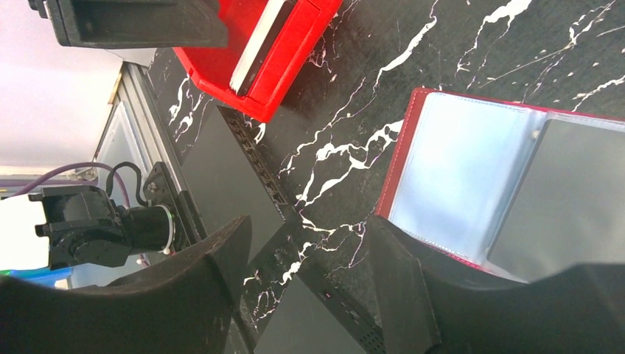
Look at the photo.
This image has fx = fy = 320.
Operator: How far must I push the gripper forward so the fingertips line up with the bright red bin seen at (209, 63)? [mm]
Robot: 183 millimeters
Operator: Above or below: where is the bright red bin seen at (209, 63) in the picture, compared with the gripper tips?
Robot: above
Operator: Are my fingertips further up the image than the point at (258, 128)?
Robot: no
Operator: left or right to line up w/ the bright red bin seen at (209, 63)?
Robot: left
